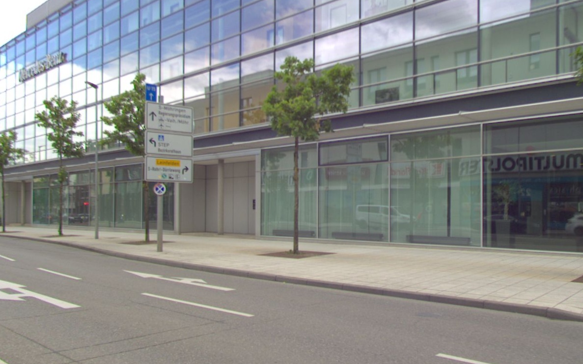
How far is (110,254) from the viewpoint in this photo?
18.7 meters

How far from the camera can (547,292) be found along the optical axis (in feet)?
28.9

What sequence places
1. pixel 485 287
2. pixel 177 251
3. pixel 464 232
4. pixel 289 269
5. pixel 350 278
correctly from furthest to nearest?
pixel 177 251 → pixel 464 232 → pixel 289 269 → pixel 350 278 → pixel 485 287

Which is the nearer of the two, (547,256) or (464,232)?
(547,256)

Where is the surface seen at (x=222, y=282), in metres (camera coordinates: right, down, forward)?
(-1.65, 2.34, 11.75)

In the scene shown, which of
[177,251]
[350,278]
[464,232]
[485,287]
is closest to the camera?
[485,287]

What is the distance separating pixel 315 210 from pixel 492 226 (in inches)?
318

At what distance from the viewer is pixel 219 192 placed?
28.5m

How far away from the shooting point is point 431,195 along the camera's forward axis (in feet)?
57.9

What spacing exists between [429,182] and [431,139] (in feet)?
5.08

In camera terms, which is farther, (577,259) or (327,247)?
(327,247)

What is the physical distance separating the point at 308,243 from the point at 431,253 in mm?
6200

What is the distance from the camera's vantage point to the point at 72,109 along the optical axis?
30.5 meters

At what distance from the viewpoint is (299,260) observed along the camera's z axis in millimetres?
15193

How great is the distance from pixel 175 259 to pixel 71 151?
16.6 metres

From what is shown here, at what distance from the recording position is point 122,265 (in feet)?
53.1

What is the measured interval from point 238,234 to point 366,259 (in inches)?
521

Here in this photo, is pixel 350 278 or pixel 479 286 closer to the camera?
pixel 479 286

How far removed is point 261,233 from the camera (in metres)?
23.2

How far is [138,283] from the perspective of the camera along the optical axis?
1111 centimetres

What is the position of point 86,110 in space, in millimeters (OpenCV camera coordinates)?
(-14532, -4923, 35875)

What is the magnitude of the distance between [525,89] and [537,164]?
1013 inches

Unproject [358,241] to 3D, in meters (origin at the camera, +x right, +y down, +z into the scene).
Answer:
(2.68, 2.30, 19.30)
